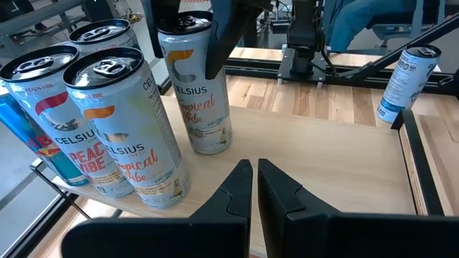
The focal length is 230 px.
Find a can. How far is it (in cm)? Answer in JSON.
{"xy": [201, 93], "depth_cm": 22.9}
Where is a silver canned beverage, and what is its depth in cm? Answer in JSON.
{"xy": [105, 34], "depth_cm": 20.9}
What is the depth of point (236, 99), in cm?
61.5
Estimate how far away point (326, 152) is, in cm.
28.3
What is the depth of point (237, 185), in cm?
7.6
